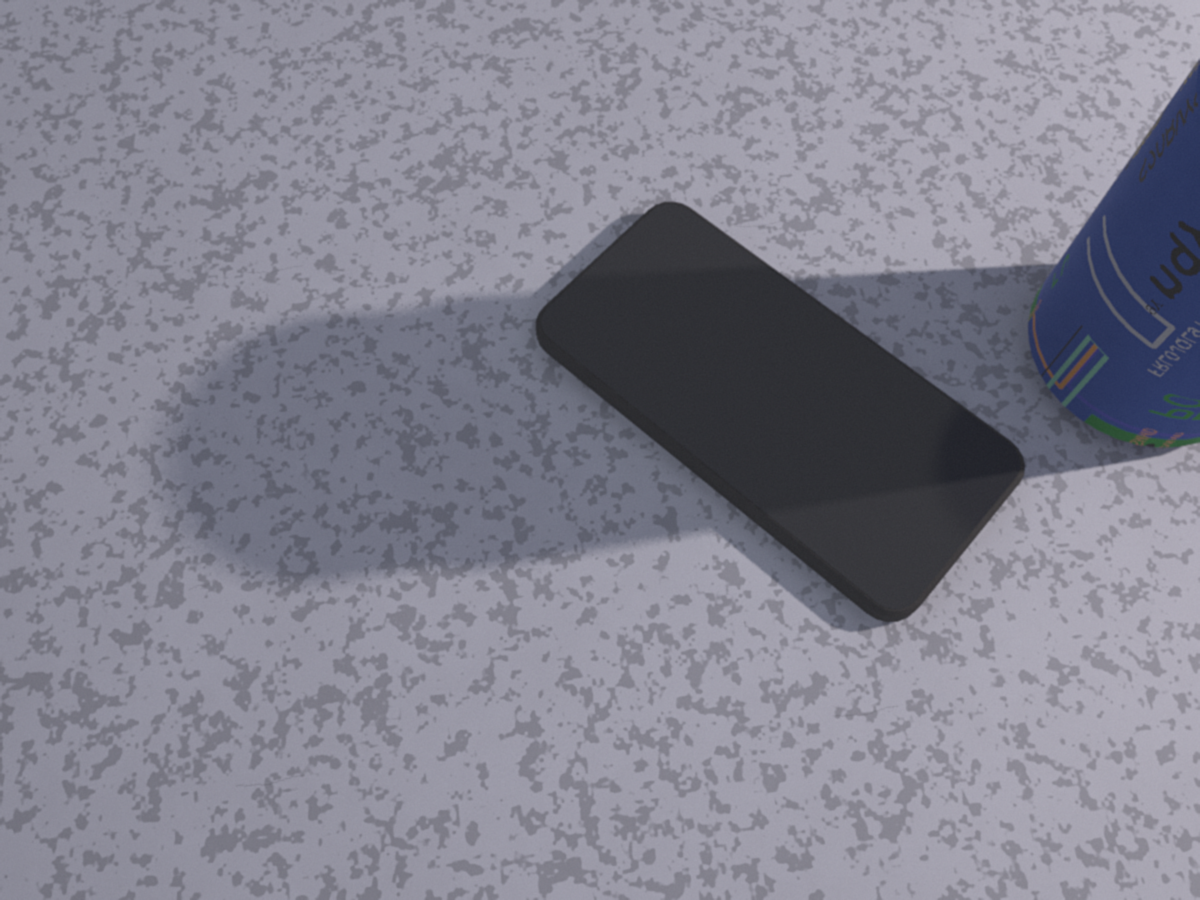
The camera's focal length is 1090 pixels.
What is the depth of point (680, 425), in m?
0.329
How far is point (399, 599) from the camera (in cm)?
31.6
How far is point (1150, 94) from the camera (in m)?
0.392
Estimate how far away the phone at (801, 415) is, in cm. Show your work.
Physical size ≈ 14.5 cm
Edges: (601, 254), (965, 548)
Size in the image = √((965 − 601)² + (548 − 254)²) = 468 px
Depth = focal length × physical size ÷ size in the image = 1090 × 14.5 ÷ 468 = 33.8 cm
